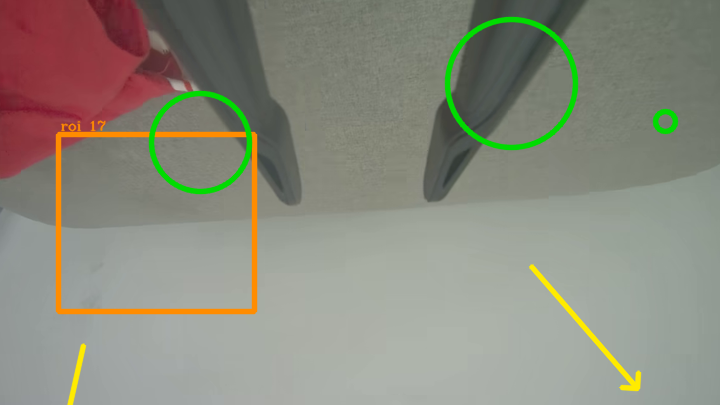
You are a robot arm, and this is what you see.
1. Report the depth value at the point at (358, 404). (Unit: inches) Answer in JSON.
{"value_in": 18.6}
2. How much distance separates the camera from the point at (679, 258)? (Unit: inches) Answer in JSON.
{"value_in": 20.2}
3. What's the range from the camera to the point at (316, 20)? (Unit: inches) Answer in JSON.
{"value_in": 8.2}
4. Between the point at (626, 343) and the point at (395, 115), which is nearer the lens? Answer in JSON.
{"value": "point at (395, 115)"}
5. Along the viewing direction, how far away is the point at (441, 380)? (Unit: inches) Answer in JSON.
{"value_in": 18.6}
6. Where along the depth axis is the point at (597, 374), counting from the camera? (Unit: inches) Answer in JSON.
{"value_in": 17.6}
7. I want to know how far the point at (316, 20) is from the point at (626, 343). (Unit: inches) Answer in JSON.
{"value_in": 23.7}
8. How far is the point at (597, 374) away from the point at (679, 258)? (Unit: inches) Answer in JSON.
{"value_in": 9.9}
